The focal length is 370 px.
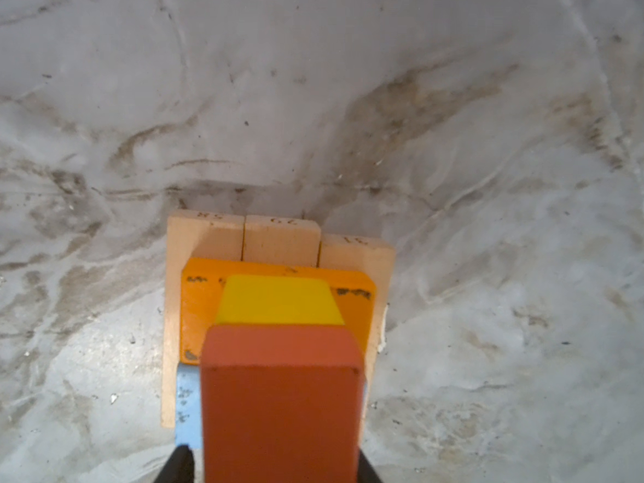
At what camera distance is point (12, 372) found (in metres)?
0.127

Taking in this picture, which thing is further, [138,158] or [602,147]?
[602,147]

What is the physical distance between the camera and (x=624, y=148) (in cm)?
14.5

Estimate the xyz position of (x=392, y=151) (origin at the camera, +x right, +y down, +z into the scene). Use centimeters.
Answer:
(2.2, -2.8, 13.2)

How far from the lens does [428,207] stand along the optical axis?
13.9 cm

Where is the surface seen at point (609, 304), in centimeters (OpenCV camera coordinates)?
(10.9, 2.3, 16.0)

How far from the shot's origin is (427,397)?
0.158 m

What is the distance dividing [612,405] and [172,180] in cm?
19.8

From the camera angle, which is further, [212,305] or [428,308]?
[428,308]

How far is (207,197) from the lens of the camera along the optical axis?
4.91 inches

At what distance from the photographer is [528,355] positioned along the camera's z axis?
161mm

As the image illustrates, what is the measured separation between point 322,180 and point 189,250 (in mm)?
51

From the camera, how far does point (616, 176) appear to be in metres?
0.148

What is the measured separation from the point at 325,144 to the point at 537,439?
0.150 meters

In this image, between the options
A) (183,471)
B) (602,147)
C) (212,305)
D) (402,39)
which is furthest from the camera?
(602,147)

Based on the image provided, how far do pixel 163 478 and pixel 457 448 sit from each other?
0.443 feet

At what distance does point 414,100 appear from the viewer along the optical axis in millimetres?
129
